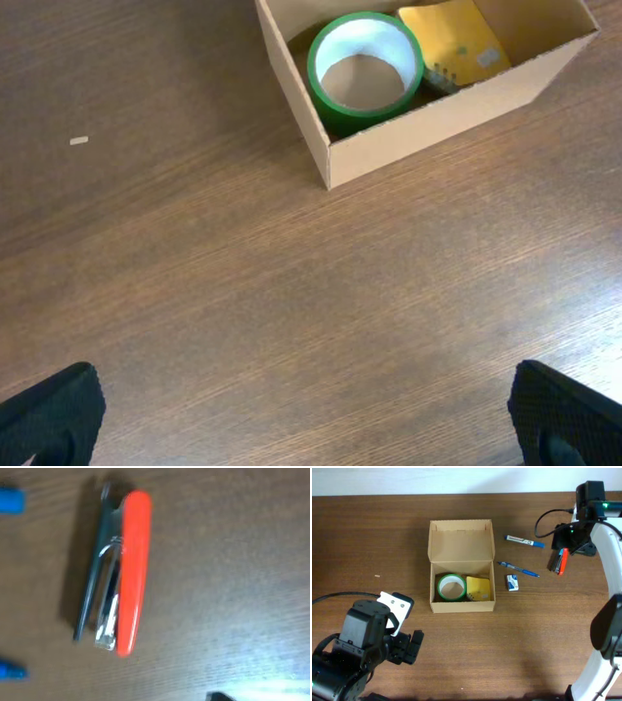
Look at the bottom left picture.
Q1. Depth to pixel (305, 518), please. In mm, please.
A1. 232 millimetres

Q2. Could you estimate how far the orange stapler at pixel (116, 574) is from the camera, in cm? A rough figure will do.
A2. 20 centimetres

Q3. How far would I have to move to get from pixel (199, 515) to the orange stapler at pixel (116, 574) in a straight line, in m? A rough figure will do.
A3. 0.07 metres

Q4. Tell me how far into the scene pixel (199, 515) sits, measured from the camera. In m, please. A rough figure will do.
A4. 0.22 metres

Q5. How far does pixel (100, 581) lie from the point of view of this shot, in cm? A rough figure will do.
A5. 21 centimetres

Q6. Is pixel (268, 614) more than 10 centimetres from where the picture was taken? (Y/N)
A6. Y

